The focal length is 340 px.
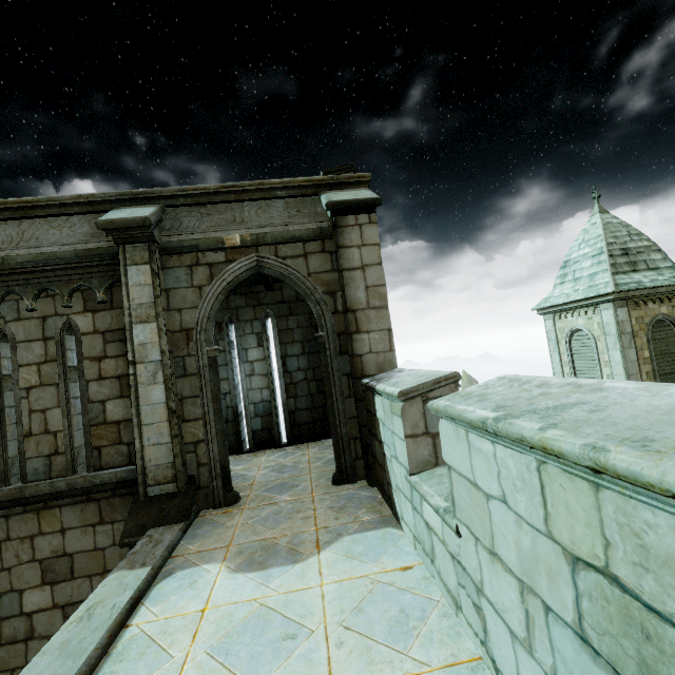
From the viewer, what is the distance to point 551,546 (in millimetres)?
1407

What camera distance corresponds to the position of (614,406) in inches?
54.7

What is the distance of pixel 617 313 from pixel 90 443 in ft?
70.9

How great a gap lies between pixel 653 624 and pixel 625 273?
22.2 meters

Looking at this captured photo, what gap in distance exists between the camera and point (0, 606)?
5.05 metres

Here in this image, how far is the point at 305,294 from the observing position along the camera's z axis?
19.0ft

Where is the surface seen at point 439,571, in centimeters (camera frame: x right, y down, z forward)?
(85, 196, 283)

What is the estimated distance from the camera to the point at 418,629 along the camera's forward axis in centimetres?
251

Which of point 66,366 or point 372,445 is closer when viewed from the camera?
point 372,445

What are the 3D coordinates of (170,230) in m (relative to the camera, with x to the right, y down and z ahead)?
(-2.83, -1.81, 5.71)

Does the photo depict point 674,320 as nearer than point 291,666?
No

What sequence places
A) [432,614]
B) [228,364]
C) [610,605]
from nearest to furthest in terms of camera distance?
[610,605] → [432,614] → [228,364]

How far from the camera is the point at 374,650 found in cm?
239

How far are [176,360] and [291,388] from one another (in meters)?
3.78

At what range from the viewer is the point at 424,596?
2.83m

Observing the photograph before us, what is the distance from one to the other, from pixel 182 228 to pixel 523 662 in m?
6.43

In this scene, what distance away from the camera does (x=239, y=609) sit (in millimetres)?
2986

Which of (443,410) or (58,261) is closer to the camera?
(443,410)

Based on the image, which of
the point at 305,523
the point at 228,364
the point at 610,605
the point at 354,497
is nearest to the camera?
the point at 610,605

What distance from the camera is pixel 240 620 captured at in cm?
285

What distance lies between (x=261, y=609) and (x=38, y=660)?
5.50 ft

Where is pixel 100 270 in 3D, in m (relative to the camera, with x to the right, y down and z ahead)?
(-3.85, -1.09, 5.48)

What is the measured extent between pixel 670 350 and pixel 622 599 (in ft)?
74.5
